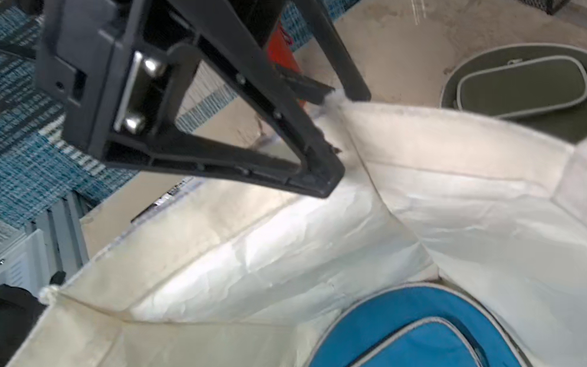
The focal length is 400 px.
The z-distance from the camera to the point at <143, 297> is 199 mm.
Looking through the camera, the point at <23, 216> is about 733 mm away.
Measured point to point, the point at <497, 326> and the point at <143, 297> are 263 mm apart.
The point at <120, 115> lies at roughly 140 mm from the camera.
